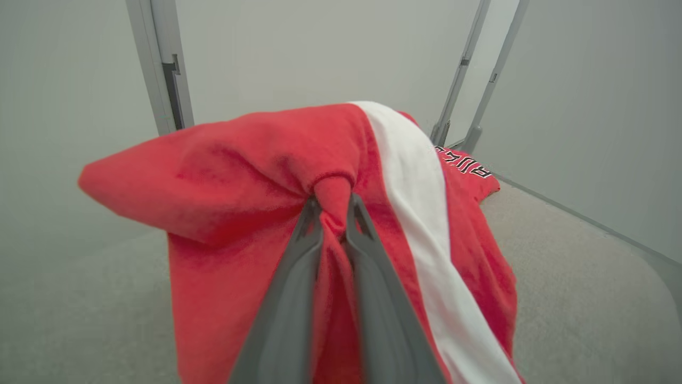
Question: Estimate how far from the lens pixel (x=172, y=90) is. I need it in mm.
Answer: 447 mm

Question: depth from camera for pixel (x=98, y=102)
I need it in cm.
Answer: 38 cm

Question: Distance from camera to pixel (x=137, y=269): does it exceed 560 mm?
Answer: no

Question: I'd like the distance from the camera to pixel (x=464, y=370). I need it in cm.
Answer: 11 cm

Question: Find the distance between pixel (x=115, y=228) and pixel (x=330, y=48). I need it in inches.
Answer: 23 in

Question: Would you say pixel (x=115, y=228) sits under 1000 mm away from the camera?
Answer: yes

